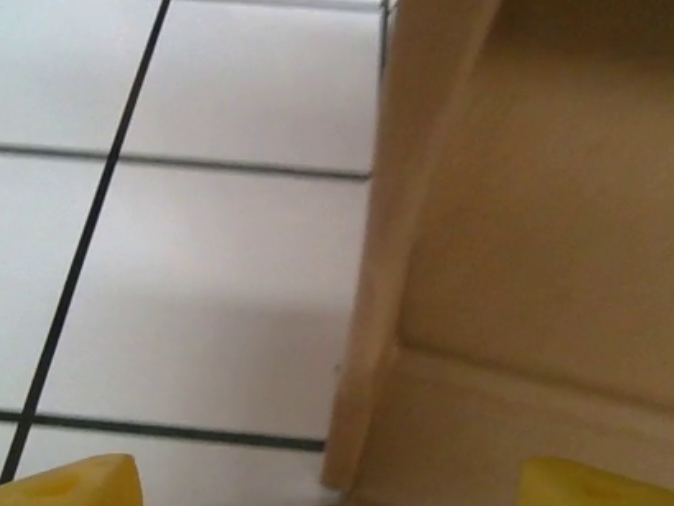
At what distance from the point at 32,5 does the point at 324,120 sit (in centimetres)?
14.9

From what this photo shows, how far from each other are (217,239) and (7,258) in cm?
7.0

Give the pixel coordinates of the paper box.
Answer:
(617, 183)

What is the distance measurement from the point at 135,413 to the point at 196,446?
21 millimetres

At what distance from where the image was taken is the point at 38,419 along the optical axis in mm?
185

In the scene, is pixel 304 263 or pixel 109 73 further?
pixel 109 73

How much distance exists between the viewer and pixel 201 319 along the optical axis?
20.5cm

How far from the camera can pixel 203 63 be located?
0.887ft

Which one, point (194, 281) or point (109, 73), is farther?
point (109, 73)

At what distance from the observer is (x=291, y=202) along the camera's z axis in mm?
232

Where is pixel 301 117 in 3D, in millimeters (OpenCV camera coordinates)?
(-14, -53, 256)

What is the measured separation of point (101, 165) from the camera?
0.24m

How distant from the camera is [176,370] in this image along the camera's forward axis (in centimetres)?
19.5

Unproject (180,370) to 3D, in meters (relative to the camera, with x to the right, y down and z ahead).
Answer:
(-0.048, 0.036, 0.195)

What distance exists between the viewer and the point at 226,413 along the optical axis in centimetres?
18.9

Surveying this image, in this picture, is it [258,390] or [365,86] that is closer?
[258,390]

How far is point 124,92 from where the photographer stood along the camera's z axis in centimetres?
25.9

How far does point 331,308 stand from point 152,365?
58mm
